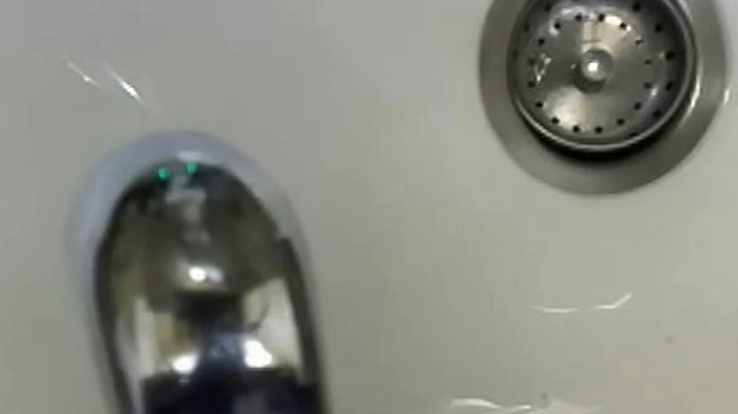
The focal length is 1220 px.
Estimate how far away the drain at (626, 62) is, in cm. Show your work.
Physical span ≈ 10.8 cm
Opposite edges: (480, 62), (723, 62)
Span in the image = 723 - 480 = 243 px
Depth = focal length * physical span / span in the image = 1220 * 10.8 / 243 = 54.2 cm
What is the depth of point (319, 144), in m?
0.510
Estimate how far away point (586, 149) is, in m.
0.523
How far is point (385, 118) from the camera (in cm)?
51.2
